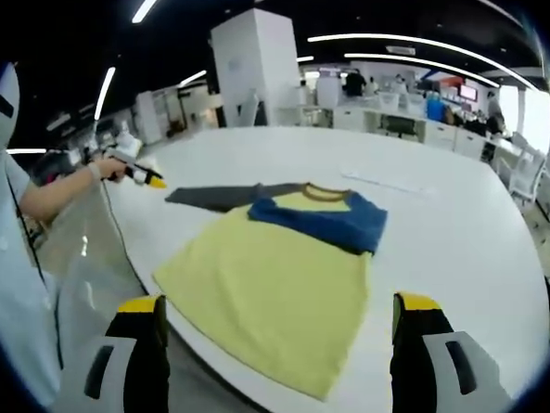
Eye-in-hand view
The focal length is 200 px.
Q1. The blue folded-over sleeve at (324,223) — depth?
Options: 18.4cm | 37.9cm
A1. 37.9cm

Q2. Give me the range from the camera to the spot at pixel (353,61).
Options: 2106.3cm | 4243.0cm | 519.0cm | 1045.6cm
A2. 519.0cm

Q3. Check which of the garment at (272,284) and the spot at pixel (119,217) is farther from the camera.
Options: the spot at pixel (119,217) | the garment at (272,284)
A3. the spot at pixel (119,217)

